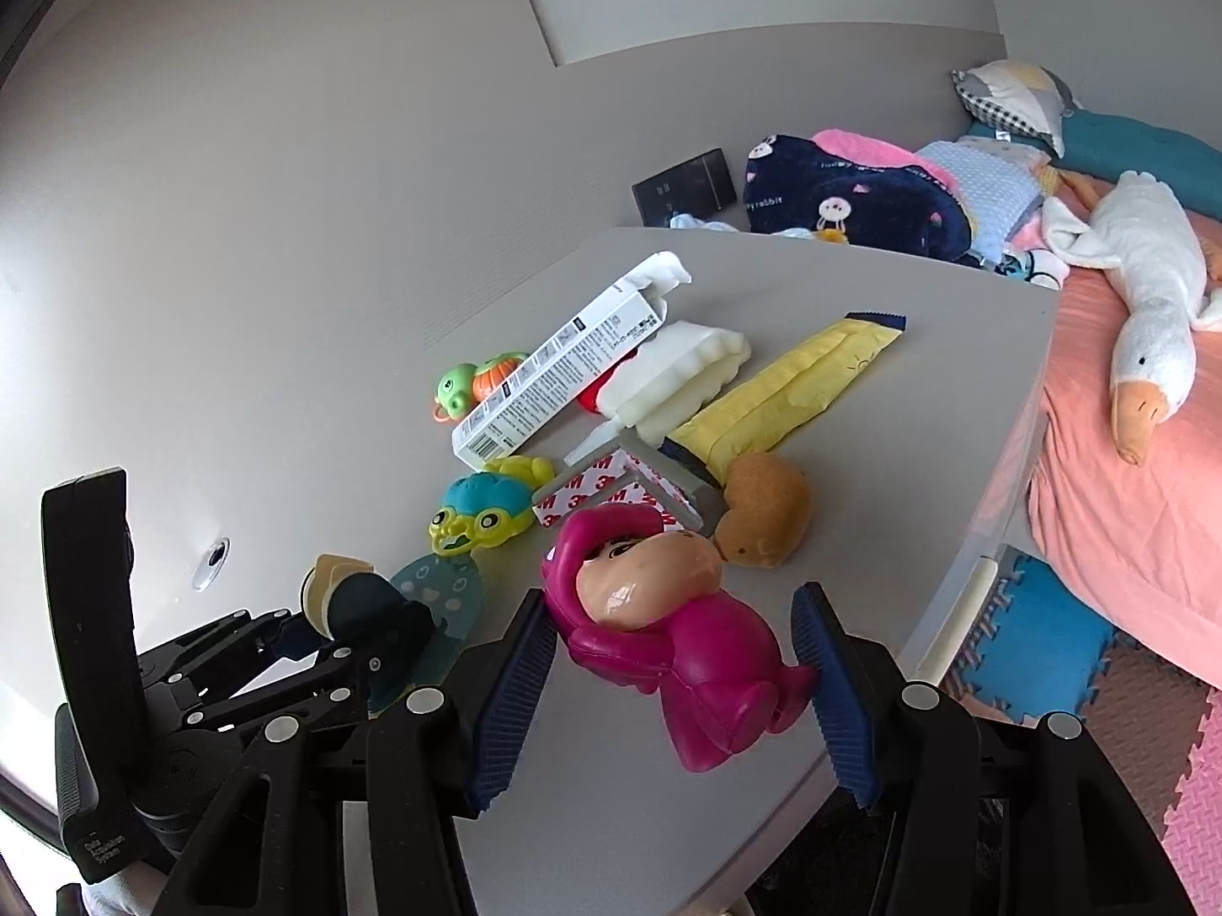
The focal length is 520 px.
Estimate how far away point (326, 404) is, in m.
0.423
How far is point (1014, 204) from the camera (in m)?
0.691
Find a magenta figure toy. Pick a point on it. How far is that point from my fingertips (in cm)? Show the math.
Where the fingertips would meet: at (677, 613), depth ≈ 12.9 cm
Magenta figure toy: at (638, 604), depth ≈ 10.0 cm
Ahead = object depth - fingertip depth = 10.0 - 12.9 = -2.9 cm
Right of the fingertips ≈ -0.8 cm
Down from the fingertips ≈ -1.0 cm
Distance = √(ahead² + right² + down²) = √((-2.9)² + (-0.8)² + (-1.0)²) = 3.2 cm
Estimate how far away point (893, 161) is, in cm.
55.2
